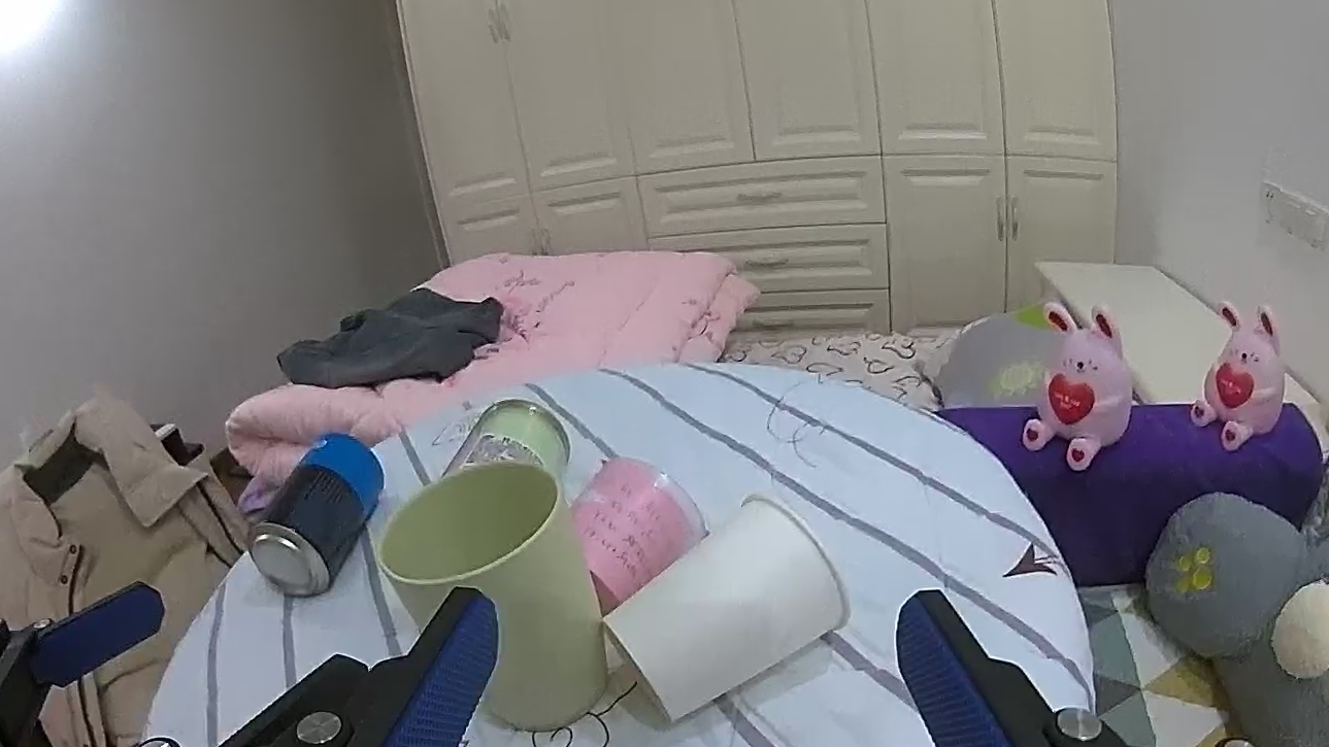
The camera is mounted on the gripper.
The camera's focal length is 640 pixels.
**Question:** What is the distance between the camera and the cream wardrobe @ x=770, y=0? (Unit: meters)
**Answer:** approx. 1.60 meters

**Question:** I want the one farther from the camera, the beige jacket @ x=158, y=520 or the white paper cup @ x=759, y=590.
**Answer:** the beige jacket

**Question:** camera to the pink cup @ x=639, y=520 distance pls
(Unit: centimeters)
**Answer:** approx. 30 centimeters

